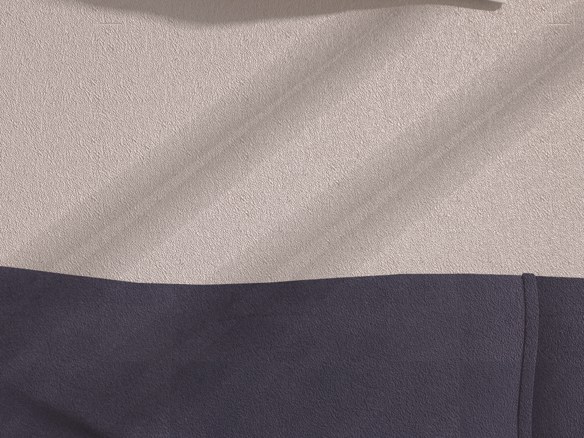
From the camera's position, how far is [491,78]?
901 mm

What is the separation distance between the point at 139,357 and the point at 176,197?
29 centimetres

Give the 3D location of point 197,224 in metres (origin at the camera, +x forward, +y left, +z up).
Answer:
(0.90, 0.17, -0.01)

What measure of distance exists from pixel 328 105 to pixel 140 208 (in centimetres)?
38

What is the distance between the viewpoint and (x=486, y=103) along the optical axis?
0.90 metres

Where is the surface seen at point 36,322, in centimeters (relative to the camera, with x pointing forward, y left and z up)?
(88, 44, -18)

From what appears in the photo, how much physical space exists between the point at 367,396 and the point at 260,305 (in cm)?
24

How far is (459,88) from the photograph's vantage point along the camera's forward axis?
902 millimetres

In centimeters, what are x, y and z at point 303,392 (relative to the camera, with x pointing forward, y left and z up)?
(87, -2, -30)

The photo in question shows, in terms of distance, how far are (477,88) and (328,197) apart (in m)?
0.33

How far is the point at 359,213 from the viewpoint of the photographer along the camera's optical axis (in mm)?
902

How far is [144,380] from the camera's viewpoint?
2.86ft

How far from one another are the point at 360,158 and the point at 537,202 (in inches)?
12.8

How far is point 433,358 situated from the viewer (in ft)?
2.89

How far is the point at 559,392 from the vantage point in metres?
0.88

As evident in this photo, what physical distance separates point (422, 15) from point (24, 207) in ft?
2.59

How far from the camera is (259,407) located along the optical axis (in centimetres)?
87

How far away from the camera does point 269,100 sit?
90cm
